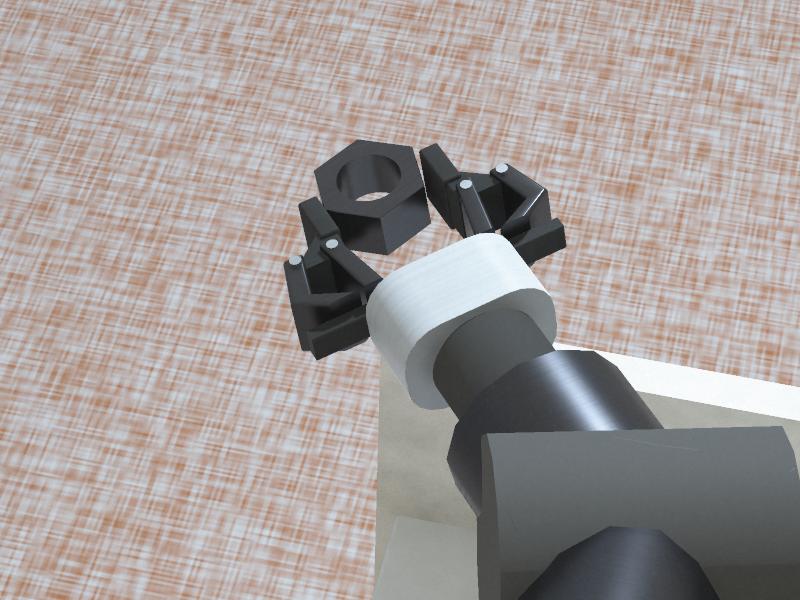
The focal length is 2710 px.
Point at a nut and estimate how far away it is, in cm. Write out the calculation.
Position in the image: (368, 176)
Edges: (350, 144), (404, 242)
Size in pixels = √((404 − 350)² + (242 − 144)²) = 112 px
True size ≈ 4.4 cm
Distance = focal length × true size ÷ size in pixels = 2710 × 4.4 ÷ 112 = 106.5 cm
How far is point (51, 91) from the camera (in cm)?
246.5
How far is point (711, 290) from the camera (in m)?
2.312
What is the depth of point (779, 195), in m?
2.394
